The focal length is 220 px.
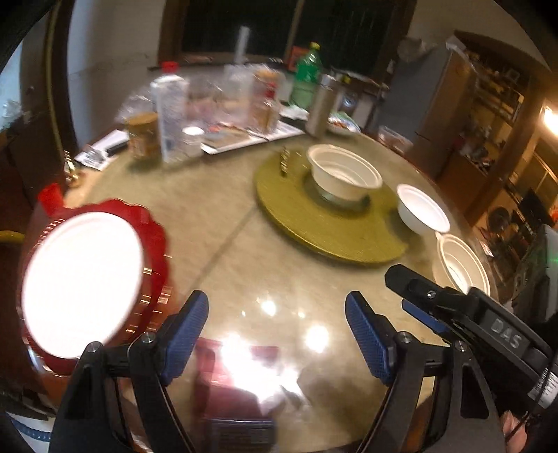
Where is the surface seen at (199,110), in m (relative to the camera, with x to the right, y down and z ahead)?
(-0.170, -0.276, 0.394)

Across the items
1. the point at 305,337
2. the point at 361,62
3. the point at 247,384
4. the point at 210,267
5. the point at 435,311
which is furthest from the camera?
the point at 361,62

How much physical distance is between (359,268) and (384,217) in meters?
0.134

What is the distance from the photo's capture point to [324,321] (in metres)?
0.242

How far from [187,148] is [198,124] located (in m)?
0.113

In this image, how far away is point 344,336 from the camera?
23.3 cm

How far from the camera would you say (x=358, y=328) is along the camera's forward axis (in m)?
0.090

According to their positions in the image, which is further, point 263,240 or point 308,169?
point 308,169

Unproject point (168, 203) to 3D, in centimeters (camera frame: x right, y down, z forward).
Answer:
(-17.5, -5.3, 31.6)

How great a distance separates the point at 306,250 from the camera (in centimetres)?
31.0

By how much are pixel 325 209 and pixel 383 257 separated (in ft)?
0.399

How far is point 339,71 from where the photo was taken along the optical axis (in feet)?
3.781

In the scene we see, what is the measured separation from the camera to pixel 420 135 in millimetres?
1193

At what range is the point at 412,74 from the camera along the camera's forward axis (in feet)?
3.468

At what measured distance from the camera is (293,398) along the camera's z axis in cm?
17.5

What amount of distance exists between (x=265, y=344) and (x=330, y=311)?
0.305 ft

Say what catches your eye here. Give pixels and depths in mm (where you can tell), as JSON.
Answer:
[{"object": "round table", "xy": [244, 251], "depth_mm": 288}, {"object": "green round mat", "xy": [314, 223], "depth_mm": 321}, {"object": "tray", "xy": [235, 139], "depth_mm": 426}, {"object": "white plate", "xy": [82, 282]}, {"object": "red scalloped plate", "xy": [157, 244], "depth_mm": 173}]

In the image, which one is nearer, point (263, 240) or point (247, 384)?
point (247, 384)
